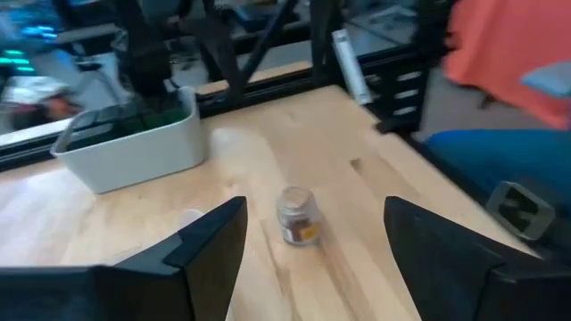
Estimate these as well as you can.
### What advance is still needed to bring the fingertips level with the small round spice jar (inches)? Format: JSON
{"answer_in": 5.9}

